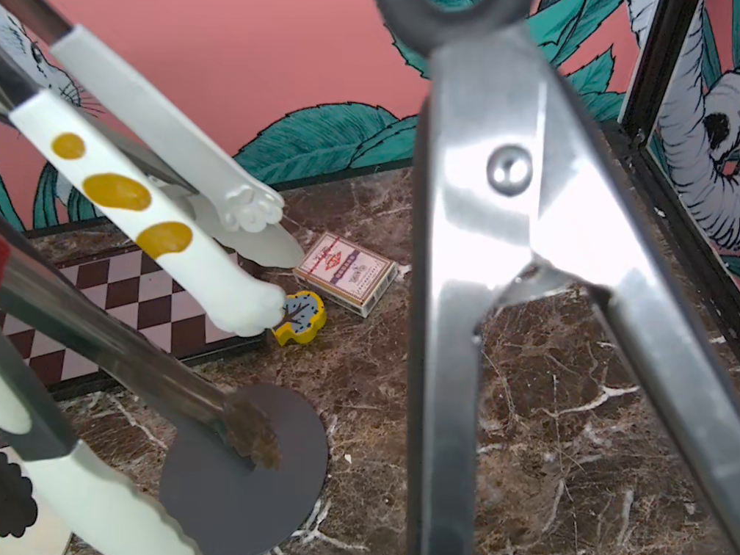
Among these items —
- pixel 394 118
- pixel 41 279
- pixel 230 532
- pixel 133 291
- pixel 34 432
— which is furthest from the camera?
pixel 394 118

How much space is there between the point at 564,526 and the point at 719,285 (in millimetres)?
313

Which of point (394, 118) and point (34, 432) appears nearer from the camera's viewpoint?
point (34, 432)

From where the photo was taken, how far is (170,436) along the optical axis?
0.458m

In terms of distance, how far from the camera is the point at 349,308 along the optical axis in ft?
1.657

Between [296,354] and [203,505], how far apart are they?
14.3 cm

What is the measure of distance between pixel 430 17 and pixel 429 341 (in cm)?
3.8

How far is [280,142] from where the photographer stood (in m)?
0.630

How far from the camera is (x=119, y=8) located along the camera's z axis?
51.2 centimetres

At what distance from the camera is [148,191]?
0.161 m

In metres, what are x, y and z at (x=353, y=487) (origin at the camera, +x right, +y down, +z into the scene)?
(-0.011, 0.163, 0.404)

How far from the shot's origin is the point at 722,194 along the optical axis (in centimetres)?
51.8

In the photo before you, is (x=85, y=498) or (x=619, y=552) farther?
(x=619, y=552)

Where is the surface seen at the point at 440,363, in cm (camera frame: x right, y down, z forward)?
(0.9, 1.0, 6.2)

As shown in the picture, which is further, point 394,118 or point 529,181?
point 394,118

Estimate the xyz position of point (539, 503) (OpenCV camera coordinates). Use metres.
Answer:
(0.136, 0.169, 0.371)

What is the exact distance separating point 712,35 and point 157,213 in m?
0.598

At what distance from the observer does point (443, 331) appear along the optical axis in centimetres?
6.1

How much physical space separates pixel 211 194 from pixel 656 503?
37.7cm

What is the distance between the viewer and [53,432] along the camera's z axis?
163mm

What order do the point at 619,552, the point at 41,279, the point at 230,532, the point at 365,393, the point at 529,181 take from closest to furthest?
the point at 529,181, the point at 41,279, the point at 619,552, the point at 230,532, the point at 365,393

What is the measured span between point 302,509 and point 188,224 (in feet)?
0.977

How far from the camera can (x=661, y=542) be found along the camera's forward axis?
33.9cm
